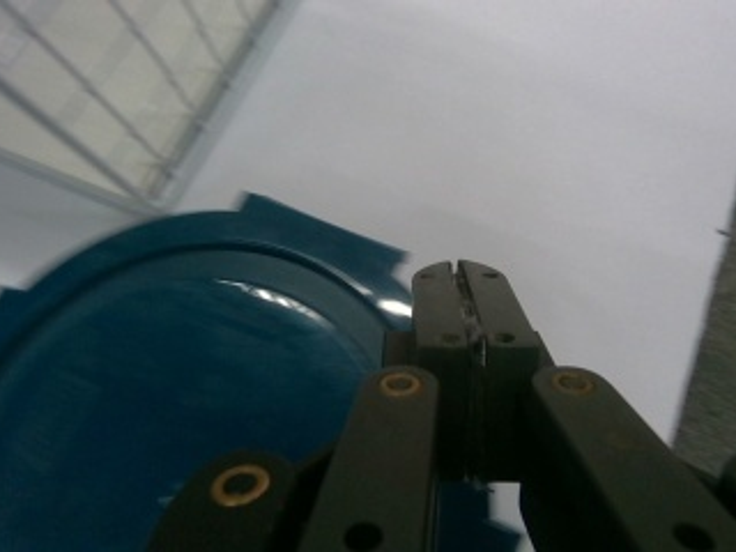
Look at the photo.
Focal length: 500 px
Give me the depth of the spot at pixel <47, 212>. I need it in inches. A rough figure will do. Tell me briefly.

The spot at pixel <47, 212> has a depth from the camera of 10 inches.

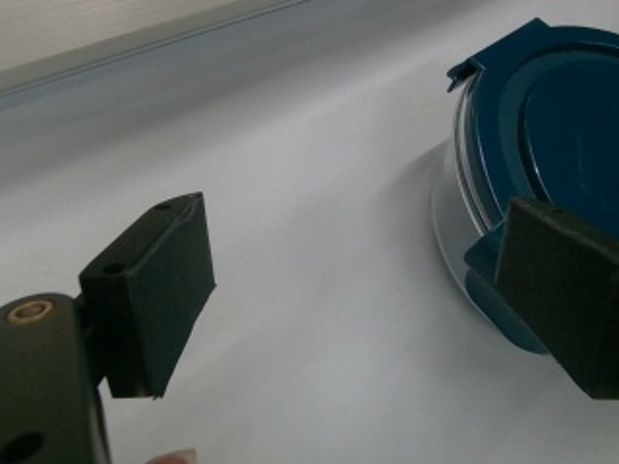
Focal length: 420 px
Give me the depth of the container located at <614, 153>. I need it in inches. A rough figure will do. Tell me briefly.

The container located at <614, 153> has a depth from the camera of 6 inches.

